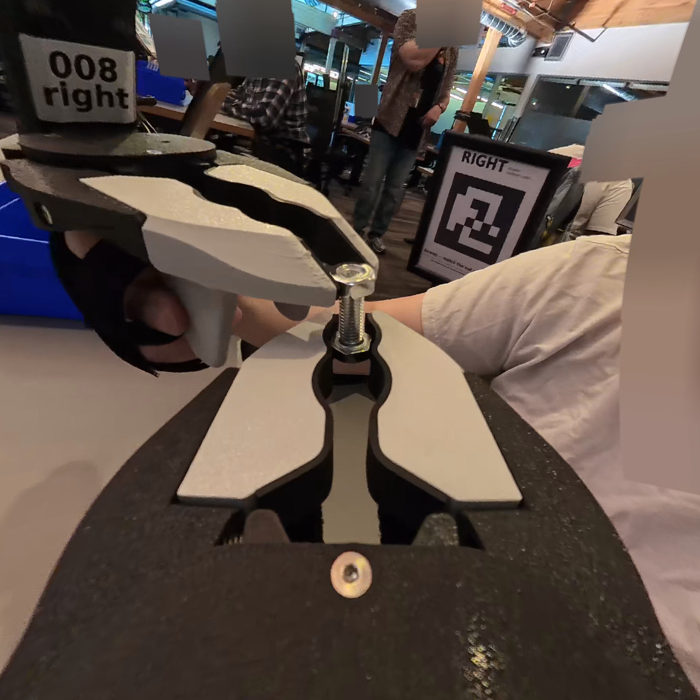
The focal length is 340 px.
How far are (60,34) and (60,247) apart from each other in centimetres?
7.7

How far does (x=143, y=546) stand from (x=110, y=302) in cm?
11.2

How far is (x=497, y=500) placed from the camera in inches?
2.55

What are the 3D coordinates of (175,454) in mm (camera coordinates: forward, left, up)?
(72, 36, -21)

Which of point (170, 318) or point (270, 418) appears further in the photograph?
point (170, 318)

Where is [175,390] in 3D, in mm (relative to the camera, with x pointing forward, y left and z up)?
(373, 188, -43)

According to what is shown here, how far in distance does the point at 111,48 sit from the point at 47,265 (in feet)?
1.058

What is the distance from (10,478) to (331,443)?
32.7 cm

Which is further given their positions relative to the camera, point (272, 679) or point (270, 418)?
point (270, 418)

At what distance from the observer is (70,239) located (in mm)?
133

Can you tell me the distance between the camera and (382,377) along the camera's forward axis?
0.097 metres

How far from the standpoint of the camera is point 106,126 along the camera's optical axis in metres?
0.155

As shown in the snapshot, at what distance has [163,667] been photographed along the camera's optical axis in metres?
0.043

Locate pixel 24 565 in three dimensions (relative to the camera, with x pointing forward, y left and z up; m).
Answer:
(0.231, 0.211, -0.139)

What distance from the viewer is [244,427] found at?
0.256 ft

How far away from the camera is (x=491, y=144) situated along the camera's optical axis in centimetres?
63.3

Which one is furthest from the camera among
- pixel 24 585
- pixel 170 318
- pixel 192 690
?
pixel 24 585

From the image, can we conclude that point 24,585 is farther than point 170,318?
Yes

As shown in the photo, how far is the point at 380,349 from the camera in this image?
10.4 centimetres

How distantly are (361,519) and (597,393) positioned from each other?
23.3 cm

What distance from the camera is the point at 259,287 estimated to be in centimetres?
9.4

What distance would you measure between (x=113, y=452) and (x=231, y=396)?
29.0cm

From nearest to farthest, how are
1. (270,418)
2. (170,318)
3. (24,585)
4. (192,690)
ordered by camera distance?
(192,690) < (270,418) < (170,318) < (24,585)
